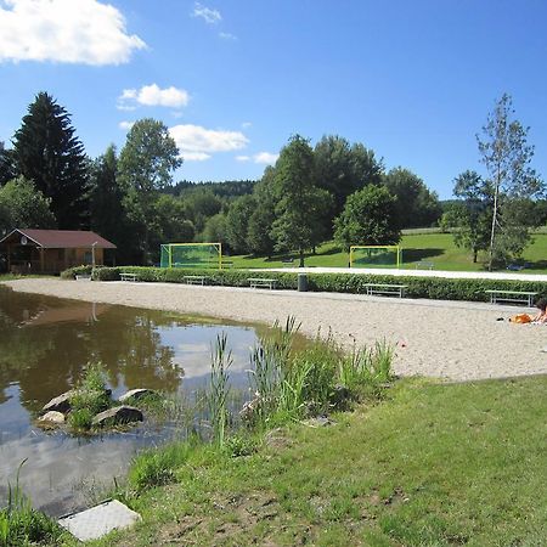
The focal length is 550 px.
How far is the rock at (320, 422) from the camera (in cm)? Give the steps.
Opposite edges: (302, 424), (332, 420)
Physical size ≈ 35.7 cm
Size in pixels = √((332 - 302)² + (424 - 420)²) = 30 px
Depth = focal length × physical size / size in pixels = 550 × 35.7 / 30 = 654.5 cm
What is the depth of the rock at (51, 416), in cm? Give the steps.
Opposite edges: (39, 417), (64, 421)
Physical size ≈ 36.6 cm
Size in pixels = √((64 - 39)² + (421 - 417)²) = 25 px
Depth = focal length × physical size / size in pixels = 550 × 36.6 / 25 = 805.2 cm
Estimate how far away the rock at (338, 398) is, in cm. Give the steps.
Opposite edges: (340, 385), (340, 409)
Physical size ≈ 32.8 cm
Size in pixels = 409 - 385 = 24 px
Depth = focal length × physical size / size in pixels = 550 × 32.8 / 24 = 751.7 cm
